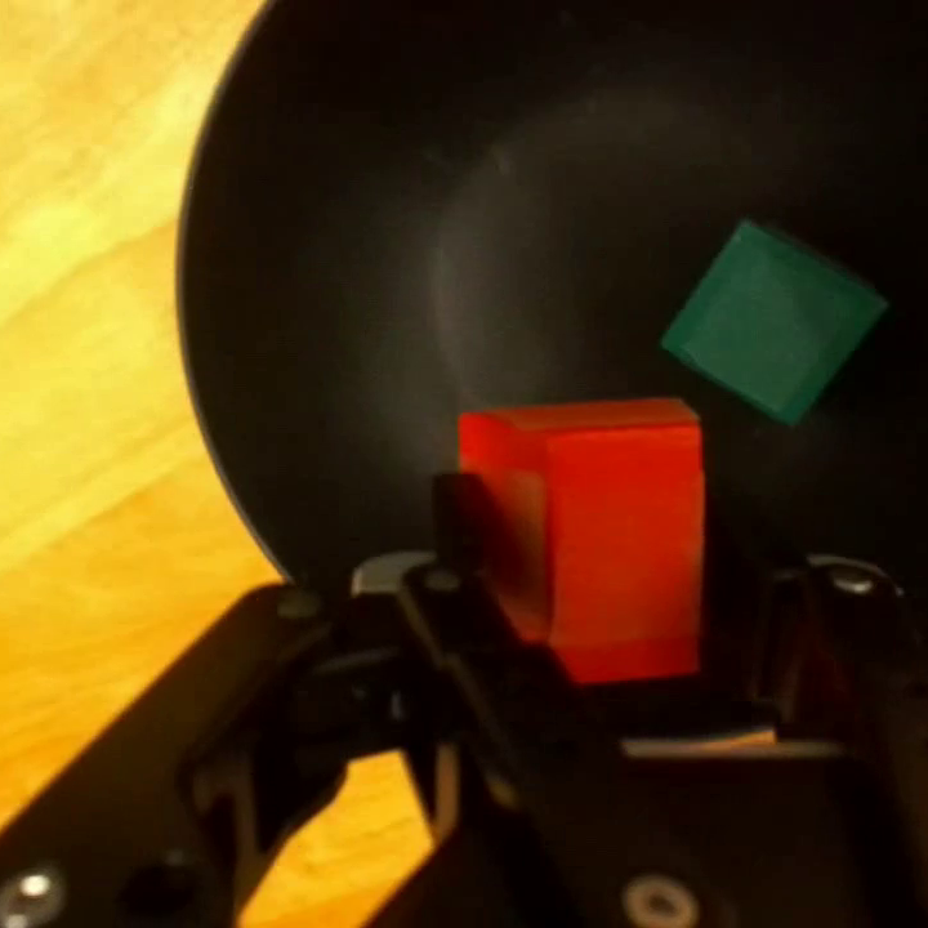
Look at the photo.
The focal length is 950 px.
In the camera view, does sliding the orange block at <624, 541> toward the green block at <775, 321> mean moving it left or right?
Answer: right
Suppose the orange block at <624, 541> and the green block at <775, 321> swapped spots. In the image, which side of the green block at <775, 321> would the orange block at <624, 541> then be on: right or left?
Answer: right
